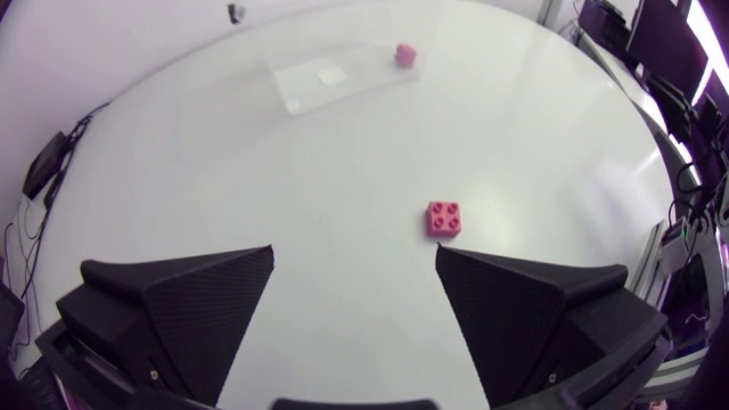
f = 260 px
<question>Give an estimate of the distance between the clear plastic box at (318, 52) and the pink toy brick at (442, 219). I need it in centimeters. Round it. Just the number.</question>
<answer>24</answer>
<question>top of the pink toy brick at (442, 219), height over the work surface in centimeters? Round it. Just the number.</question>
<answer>2</answer>
